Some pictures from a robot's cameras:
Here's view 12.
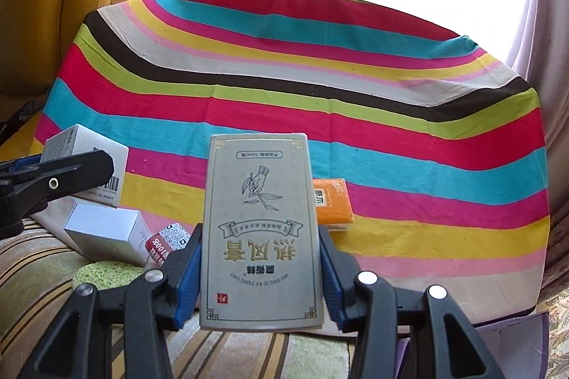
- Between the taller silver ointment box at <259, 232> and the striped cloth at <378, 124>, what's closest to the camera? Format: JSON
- {"value": "taller silver ointment box"}
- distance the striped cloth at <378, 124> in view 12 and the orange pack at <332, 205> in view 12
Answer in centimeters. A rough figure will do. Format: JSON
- {"value_cm": 20}
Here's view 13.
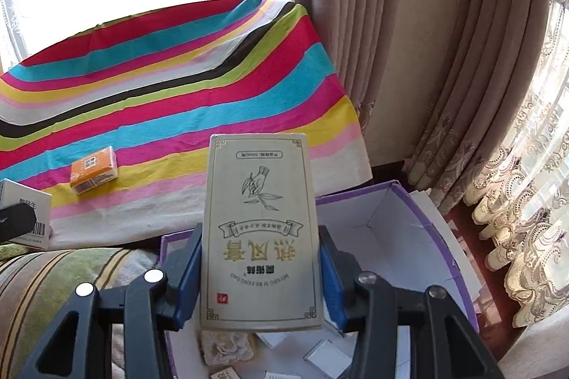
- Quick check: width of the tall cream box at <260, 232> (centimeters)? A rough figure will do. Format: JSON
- {"value_cm": 5}
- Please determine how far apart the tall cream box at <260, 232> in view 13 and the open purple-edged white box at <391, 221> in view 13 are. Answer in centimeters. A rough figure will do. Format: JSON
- {"value_cm": 28}
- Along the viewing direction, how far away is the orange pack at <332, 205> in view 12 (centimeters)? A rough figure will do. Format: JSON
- {"value_cm": 22}
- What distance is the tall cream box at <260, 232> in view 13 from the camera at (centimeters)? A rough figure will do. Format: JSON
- {"value_cm": 10}
